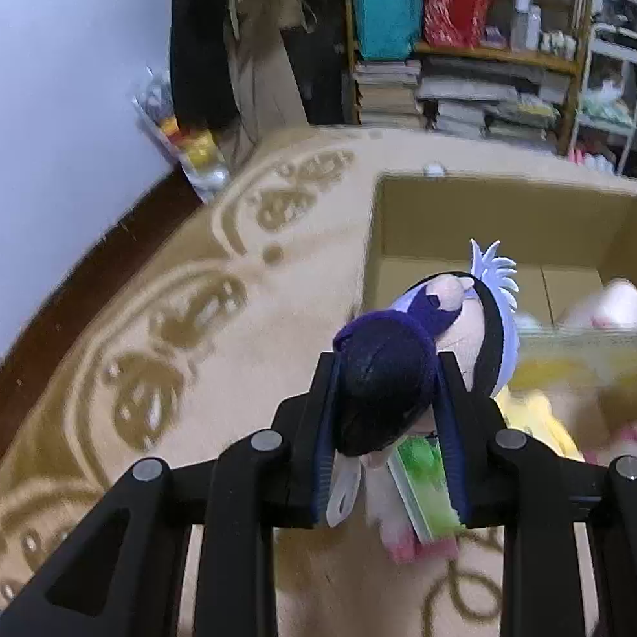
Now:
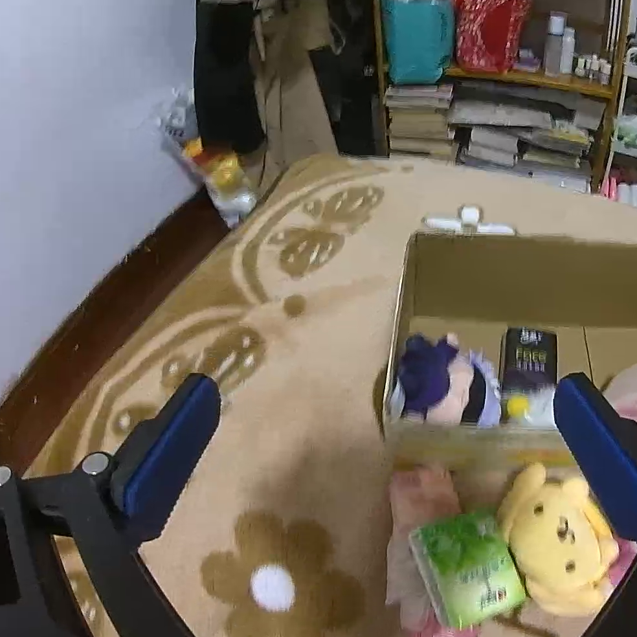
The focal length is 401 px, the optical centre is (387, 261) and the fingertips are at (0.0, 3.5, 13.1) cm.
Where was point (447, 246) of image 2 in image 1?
[412, 187]
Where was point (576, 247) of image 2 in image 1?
[529, 187]
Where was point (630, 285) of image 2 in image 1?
[581, 224]
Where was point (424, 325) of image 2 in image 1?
[394, 263]
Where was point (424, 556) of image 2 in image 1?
[399, 466]
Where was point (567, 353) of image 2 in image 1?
[525, 291]
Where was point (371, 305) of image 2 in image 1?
[344, 249]
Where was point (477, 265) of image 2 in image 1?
[440, 204]
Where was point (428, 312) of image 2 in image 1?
[397, 252]
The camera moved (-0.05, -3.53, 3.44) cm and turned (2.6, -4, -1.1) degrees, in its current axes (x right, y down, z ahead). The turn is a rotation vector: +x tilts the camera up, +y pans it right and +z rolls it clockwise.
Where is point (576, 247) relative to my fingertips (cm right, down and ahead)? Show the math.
In image 1: (529, 187)
Lens distortion: too large to triangulate
Depth ≈ 27.7 cm
Right of the camera ≈ 14.2 cm
Down from the camera ≈ -1.1 cm
Offset = (right, down, depth) - fingertips = (14.2, -1.1, 27.7) - (0.0, 3.5, 13.1) = (14.2, -4.6, 14.6) cm
Between the fingers? no
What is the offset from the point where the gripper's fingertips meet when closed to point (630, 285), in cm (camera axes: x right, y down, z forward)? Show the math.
In image 1: (581, 224)
Lens distortion: too large to triangulate
Depth ≈ 29.8 cm
Right of the camera ≈ 20.9 cm
Down from the camera ≈ 2.1 cm
Offset = (right, down, depth) - fingertips = (20.9, 2.1, 29.8) - (0.0, 3.5, 13.1) = (20.9, -1.4, 16.7) cm
Between the fingers? no
